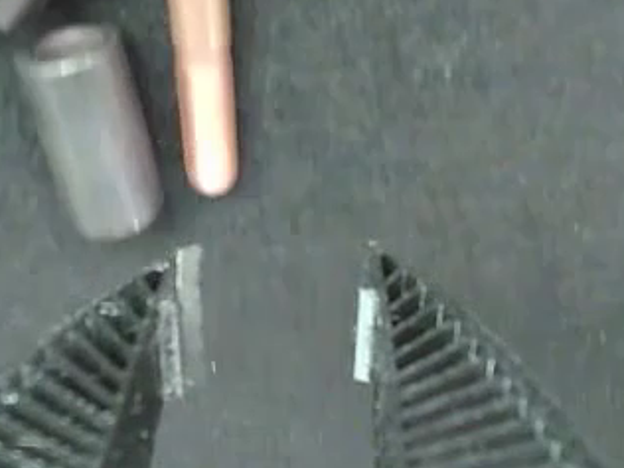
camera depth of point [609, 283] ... 7.3 in.
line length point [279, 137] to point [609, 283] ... 2.9 in.
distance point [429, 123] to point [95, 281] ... 2.9 in.
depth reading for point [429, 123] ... 6.3 in.
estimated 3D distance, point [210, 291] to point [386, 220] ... 1.5 in.
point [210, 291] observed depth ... 7.2 in.
